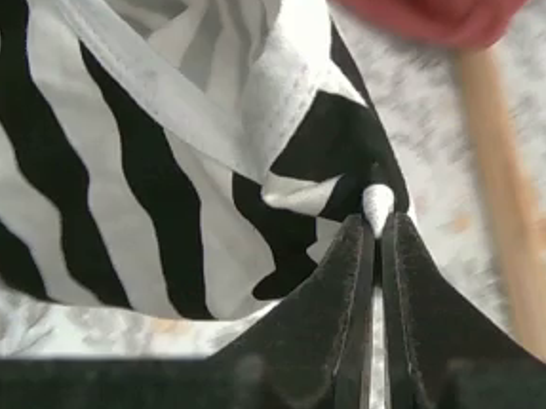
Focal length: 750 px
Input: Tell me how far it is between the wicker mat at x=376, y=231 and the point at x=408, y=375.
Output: Wicker mat not found
Input: Please determine how far apart the point at x=246, y=94 and the point at x=259, y=196 are.
Output: 2.5 cm
Input: What's the camera depth reading for the point at x=189, y=111?
Output: 17.4 cm
